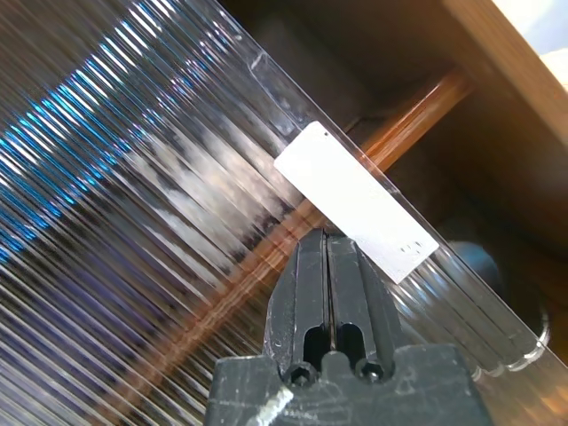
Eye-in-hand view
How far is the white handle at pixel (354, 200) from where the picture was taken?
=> approximately 102 mm
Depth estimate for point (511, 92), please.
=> approximately 122 mm
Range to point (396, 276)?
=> approximately 112 mm
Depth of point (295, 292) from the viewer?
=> approximately 77 mm
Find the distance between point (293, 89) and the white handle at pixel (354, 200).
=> approximately 41 mm
